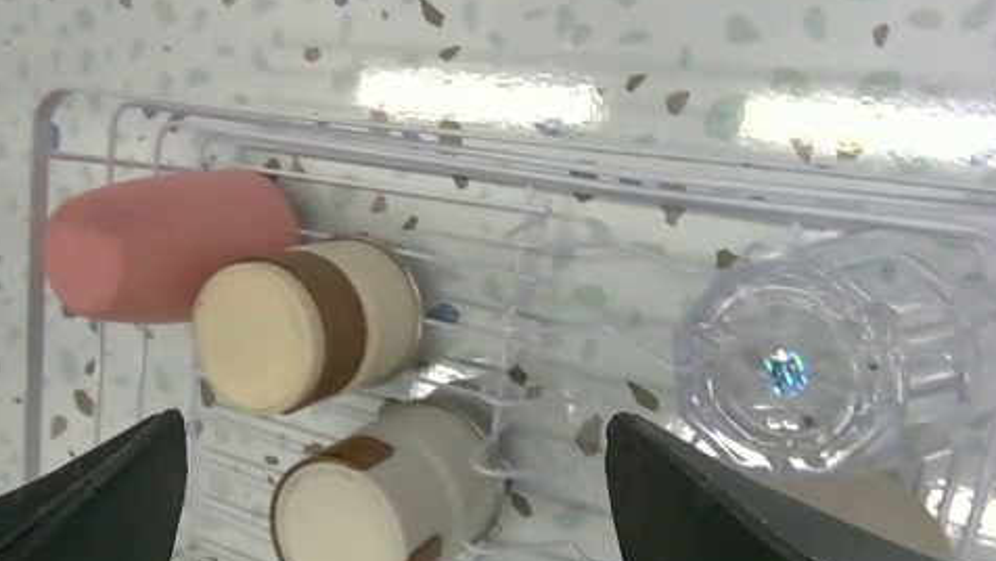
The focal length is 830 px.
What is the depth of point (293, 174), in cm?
44.7
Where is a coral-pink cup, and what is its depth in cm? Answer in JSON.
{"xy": [130, 248], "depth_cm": 34.3}
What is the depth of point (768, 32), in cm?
33.5
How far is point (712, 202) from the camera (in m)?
0.35
